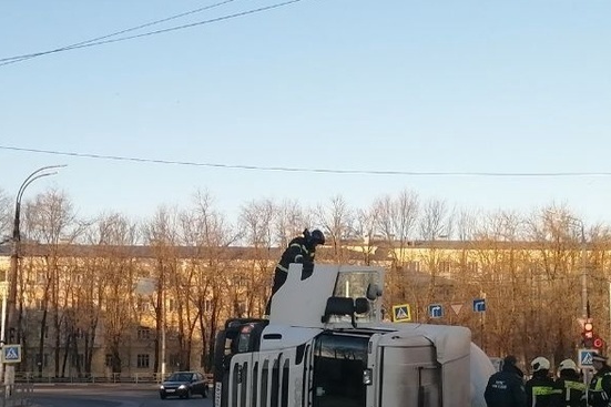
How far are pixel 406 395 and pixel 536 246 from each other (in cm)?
5545

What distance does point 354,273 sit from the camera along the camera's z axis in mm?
19227

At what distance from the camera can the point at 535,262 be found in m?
68.7

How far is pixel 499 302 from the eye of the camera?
218ft

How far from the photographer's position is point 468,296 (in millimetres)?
64521

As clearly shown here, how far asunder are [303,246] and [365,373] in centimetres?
464

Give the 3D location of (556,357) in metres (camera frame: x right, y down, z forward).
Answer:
(15.55, 9.62, 66.32)

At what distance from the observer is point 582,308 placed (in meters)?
63.0

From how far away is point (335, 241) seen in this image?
69.0 metres

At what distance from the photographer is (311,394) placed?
50.0ft

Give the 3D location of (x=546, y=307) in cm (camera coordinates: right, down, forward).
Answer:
(1483, 648, 6603)

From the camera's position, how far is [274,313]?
18.6 meters

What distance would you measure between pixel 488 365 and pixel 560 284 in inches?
1802

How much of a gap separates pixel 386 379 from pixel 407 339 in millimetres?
755

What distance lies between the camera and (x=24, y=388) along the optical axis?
173 ft

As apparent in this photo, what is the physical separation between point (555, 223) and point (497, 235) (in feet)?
12.8

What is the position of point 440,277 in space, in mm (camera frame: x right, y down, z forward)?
(8076, 4484, 63816)

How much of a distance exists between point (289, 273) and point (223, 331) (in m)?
2.27

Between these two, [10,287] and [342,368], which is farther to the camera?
[10,287]
